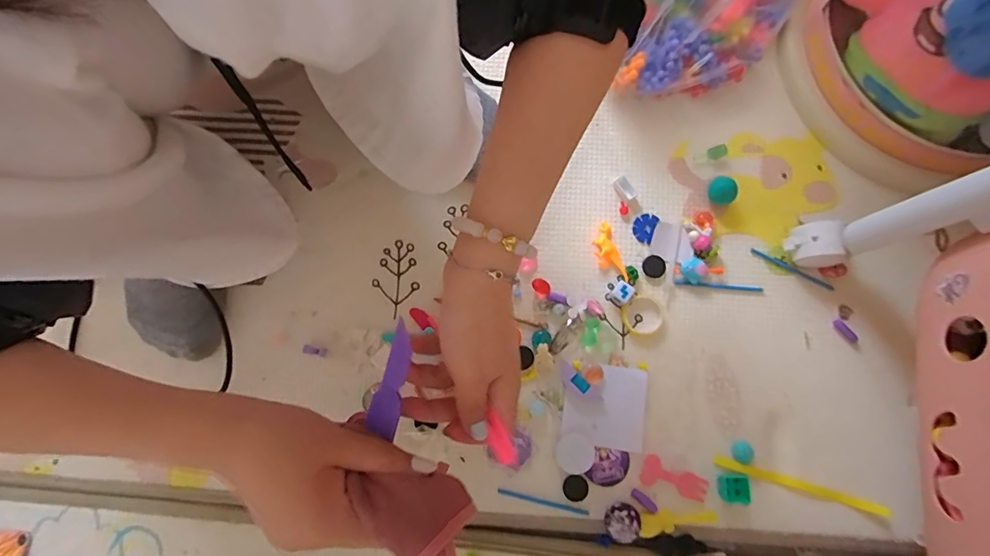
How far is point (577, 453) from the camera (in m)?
0.407
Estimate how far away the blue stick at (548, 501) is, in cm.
40.8
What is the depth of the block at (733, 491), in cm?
40.1
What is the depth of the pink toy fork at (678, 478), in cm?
40.4
